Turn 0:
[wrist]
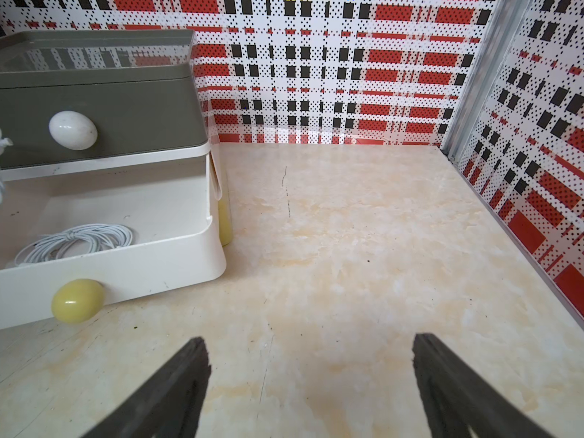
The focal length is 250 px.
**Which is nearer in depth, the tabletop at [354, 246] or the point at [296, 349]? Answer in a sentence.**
For the tabletop at [354, 246] versus the point at [296, 349], closer to the camera is the point at [296, 349].

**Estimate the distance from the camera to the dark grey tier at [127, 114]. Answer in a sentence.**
The z-distance from the camera to the dark grey tier at [127, 114] is 23 centimeters.

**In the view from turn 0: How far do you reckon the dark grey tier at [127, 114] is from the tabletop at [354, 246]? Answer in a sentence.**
Measured point to point, the dark grey tier at [127, 114] and the tabletop at [354, 246] are 30 centimeters apart.

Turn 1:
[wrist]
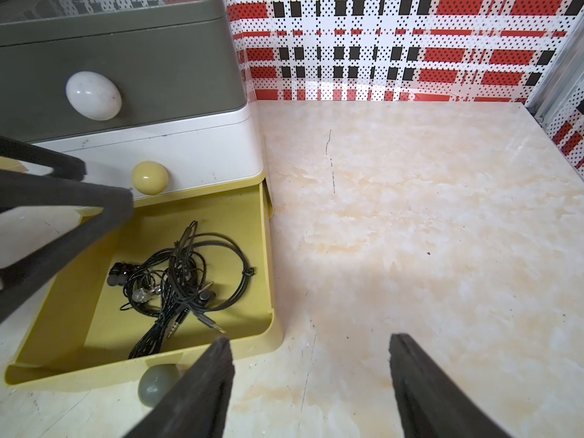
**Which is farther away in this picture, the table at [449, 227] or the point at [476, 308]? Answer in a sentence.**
Of the table at [449, 227] and the point at [476, 308], the more remote from the camera is the table at [449, 227].

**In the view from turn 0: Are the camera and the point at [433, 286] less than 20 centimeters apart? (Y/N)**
N

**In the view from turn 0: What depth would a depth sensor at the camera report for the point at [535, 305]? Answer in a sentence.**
The point at [535, 305] has a depth from the camera of 28 centimeters.

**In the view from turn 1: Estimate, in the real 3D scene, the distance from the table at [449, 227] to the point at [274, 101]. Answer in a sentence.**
The direct distance between the table at [449, 227] and the point at [274, 101] works out to 40 centimeters.

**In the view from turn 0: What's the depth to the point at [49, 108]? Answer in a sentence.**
The point at [49, 108] appears at a camera distance of 22 centimeters.

